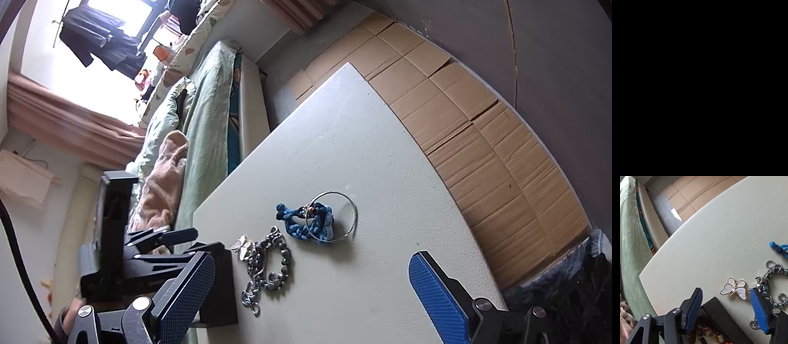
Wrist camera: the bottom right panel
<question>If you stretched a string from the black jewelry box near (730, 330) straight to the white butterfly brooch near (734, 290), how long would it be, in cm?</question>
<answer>6.4 cm</answer>
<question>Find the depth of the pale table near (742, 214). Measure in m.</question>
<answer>0.166 m</answer>
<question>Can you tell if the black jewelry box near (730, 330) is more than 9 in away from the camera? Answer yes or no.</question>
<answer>No</answer>
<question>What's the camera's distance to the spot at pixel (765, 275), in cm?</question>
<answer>13.8 cm</answer>
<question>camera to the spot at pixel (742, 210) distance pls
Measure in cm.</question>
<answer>16.7 cm</answer>
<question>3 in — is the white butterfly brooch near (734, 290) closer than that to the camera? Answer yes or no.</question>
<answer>No</answer>
